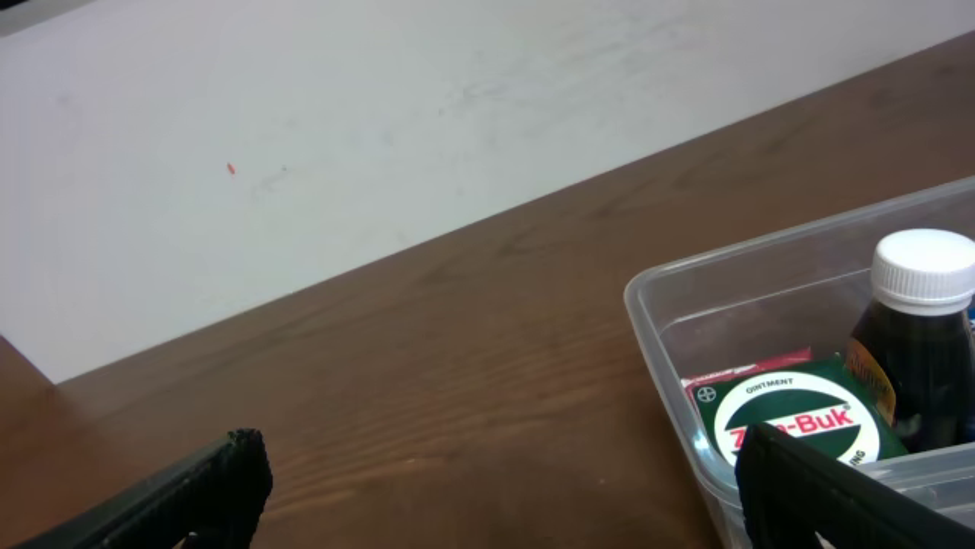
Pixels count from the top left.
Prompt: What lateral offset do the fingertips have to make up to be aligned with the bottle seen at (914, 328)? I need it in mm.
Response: Should be 159 mm right.

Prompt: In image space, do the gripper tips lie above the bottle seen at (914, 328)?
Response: No.

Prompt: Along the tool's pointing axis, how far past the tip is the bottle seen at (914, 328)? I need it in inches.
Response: Still 3.3 in.

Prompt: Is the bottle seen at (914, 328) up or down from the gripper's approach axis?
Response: It's down in the gripper's frame.

